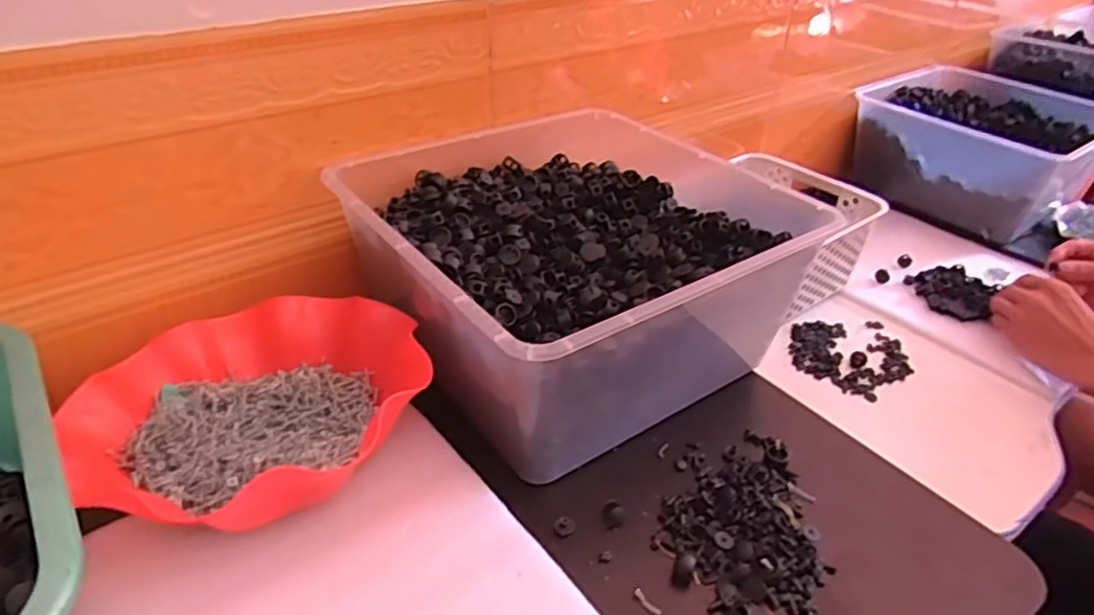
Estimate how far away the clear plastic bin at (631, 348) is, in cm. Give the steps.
Opposite edges: (463, 411), (832, 207)
Physical size ≈ 34.7 cm
Size in pixels = √((832 - 463)² + (411 - 207)²) = 422 px
Focal length ≈ 690 px
Distance from the camera = focal length × physical size / size in pixels = 690 × 34.7 / 422 = 56.7 cm
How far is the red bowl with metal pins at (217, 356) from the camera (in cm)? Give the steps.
Opposite edges: (62, 465), (432, 361)
Physical size ≈ 25.7 cm
Size in pixels = √((432 - 62)² + (465 - 361)²) = 384 px
Distance from the camera = focal length × physical size / size in pixels = 690 × 25.7 / 384 = 46.2 cm
